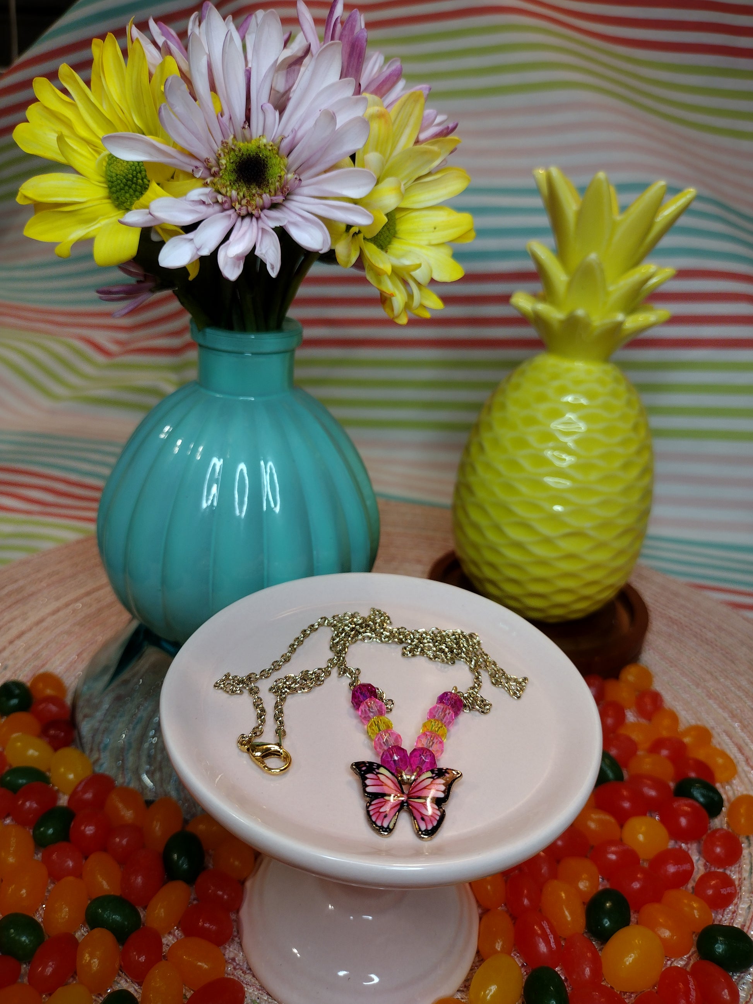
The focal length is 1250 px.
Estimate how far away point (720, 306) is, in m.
0.618
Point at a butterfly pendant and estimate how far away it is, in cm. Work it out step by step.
Location: (399, 798)
Opposite edges: (363, 790), (444, 803)
Size in pixels = √((444 - 363)² + (803 - 790)²) = 82 px
Real size ≈ 2.3 cm
Depth = focal length × real size / size in pixels = 1250 × 2.3 / 82 = 35.1 cm
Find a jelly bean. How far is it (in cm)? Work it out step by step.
Location: (97, 960)
Opposite edges: (94, 993), (100, 928)
Size in pixels = √((100 - 94)² + (993 - 928)²) = 65 px
Real size ≈ 2.0 cm
Depth = focal length × real size / size in pixels = 1250 × 2.0 / 65 = 38.5 cm
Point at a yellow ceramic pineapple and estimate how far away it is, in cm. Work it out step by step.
Location: (569, 417)
Opposite edges: (533, 618), (605, 176)
Size in pixels = √((605 - 533)² + (618 - 176)²) = 448 px
Real size ≈ 18.1 cm
Depth = focal length × real size / size in pixels = 1250 × 18.1 / 448 = 50.5 cm
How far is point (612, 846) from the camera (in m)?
0.437
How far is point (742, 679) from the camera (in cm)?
54.4
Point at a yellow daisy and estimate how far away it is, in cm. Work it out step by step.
Location: (91, 159)
Opposite edges: (65, 257), (113, 36)
Size in pixels = √((113 - 65)² + (257 - 36)²) = 226 px
Real size ≈ 7.0 cm
Depth = focal length × real size / size in pixels = 1250 × 7.0 / 226 = 38.7 cm
